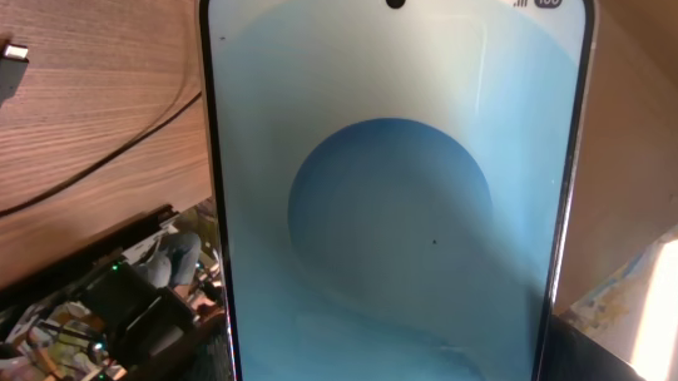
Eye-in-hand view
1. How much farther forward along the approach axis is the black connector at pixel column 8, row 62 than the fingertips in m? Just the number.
0.129
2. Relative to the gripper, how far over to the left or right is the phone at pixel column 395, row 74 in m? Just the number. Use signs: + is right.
0.002
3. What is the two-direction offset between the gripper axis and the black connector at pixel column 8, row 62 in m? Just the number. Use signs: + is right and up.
[-0.182, 0.043]
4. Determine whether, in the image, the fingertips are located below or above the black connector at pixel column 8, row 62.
below
